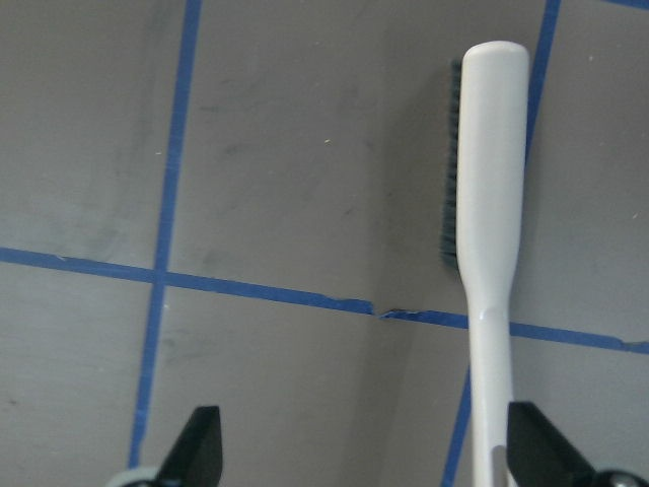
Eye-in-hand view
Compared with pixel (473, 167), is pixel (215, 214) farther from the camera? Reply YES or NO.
YES
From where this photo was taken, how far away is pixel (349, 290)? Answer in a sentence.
The z-distance from the camera to pixel (349, 290) is 33.9 centimetres.
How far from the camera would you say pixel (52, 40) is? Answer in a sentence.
Pixel (52, 40) appears at a camera distance of 30.5 centimetres.
